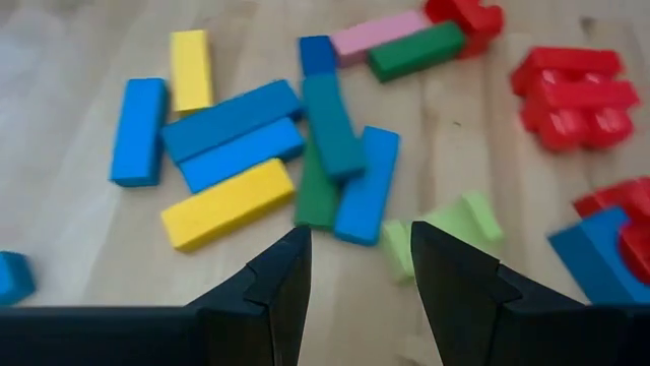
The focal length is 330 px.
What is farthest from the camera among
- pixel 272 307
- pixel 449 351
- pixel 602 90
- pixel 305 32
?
pixel 305 32

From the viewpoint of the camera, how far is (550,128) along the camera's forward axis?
0.715 ft

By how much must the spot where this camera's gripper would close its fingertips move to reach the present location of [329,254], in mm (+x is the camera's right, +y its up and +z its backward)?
(-9, -22, -87)

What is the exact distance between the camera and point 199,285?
7.30 inches

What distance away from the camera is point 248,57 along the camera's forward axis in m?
0.25

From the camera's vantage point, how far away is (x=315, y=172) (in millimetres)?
200

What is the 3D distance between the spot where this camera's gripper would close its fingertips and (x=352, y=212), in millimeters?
82

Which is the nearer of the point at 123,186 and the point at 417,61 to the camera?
the point at 123,186

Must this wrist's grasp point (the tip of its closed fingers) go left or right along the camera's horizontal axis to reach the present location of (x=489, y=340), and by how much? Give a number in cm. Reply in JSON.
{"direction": "right", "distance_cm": 2.1}

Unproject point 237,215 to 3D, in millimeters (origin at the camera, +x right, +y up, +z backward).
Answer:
(-52, -16, -188)

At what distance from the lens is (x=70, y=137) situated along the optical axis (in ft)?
0.72

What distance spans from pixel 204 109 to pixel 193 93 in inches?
0.59

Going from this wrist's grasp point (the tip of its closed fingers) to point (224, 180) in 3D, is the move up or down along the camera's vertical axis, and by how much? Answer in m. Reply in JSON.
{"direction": "up", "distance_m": 0.022}

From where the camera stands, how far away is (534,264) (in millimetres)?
200

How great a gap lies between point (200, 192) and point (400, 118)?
14.5 cm

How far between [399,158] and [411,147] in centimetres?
1.3

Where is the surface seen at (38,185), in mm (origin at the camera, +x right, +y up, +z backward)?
(-181, 0, -204)

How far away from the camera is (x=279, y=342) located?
6.6 centimetres

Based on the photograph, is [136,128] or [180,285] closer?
[180,285]

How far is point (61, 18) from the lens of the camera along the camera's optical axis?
0.850ft

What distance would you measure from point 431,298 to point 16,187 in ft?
0.82

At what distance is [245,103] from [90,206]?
0.377 ft

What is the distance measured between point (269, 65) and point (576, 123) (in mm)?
216

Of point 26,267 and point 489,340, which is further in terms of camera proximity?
point 26,267

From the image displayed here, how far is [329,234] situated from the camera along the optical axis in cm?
20.1

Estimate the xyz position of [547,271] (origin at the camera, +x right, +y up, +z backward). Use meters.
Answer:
(0.134, -0.052, -0.199)

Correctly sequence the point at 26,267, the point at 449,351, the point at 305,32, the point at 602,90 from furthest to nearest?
the point at 305,32 > the point at 602,90 > the point at 26,267 > the point at 449,351
